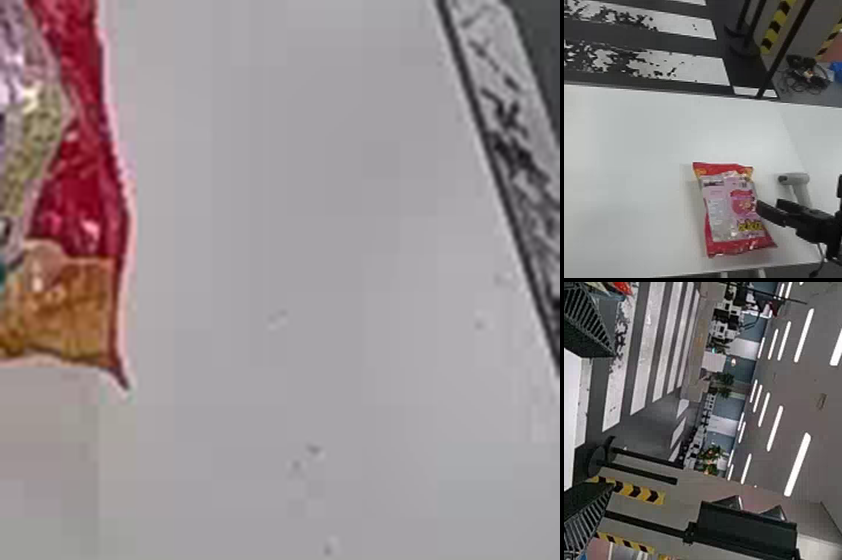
Question: The spot at pixel (359, 91) closer than the spot at pixel (519, 30)? (yes/no)
Answer: Yes

Question: Out of the spot at pixel (30, 454) and the spot at pixel (284, 16), which is closer in?
Answer: spot at pixel (30, 454)

Question: The spot at pixel (265, 364) is how far from the camera in centimetres? Leave out the unit.
Answer: 38.1

Question: Distance of the spot at pixel (120, 63) from the lens in centimetres? Leave out the unit.
Answer: 38.8

Question: So how far away from us is the spot at pixel (284, 312) in this picture in centimetres? Leave out the unit.
Answer: 40.2

Question: If you measured straight from the spot at pixel (284, 16) to the spot at pixel (519, 30) with a ruler, what would you get in centimetres? Leave out the unit.
Answer: 284.6

